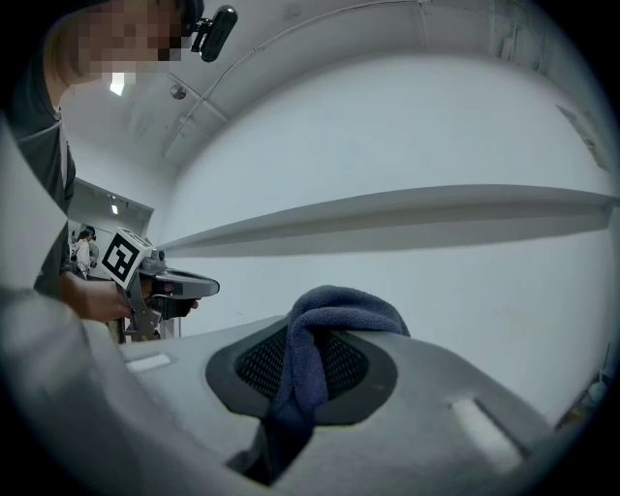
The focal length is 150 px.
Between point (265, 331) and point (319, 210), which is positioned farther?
point (319, 210)

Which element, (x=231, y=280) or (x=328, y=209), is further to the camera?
(x=231, y=280)

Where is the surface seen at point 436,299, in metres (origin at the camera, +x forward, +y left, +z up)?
(0.379, -0.428, -0.184)

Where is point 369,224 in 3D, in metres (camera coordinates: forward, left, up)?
(0.542, -0.239, 0.080)

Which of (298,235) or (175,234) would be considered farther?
(175,234)

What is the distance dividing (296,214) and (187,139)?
2.430m

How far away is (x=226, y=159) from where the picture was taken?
969mm

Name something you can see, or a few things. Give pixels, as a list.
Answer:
- dark blue cloth [333, 308]

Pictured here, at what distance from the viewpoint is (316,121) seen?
0.611m

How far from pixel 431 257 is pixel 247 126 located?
1519 millimetres

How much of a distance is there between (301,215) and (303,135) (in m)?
0.421

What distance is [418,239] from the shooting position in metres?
0.447

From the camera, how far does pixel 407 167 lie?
1.222 feet

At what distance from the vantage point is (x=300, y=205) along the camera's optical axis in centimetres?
51.4

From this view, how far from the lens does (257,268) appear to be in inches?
29.54

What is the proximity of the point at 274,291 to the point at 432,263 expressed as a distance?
0.661 meters

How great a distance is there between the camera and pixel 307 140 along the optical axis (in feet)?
1.954

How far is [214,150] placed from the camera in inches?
47.44
